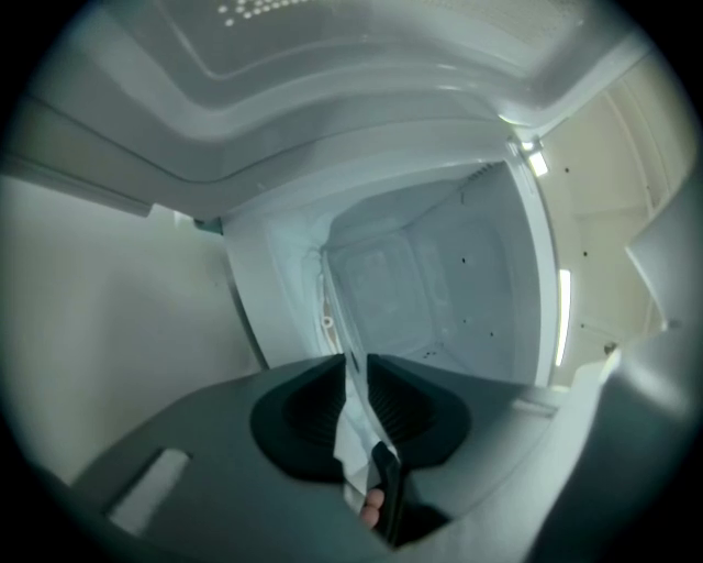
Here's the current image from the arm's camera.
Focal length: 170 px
1. distance camera pixel <441, 329>
Use cm. Roughly is fine. Leave out the unit.
33
2. distance camera pixel <489, 318>
Use cm. Roughly is fine. Leave out the unit.
18
3. distance camera pixel <453, 359>
Use cm. Roughly is fine. Leave out the unit.
29
4. distance camera pixel <398, 350>
Use cm. Roughly is fine. Leave out the unit.
36
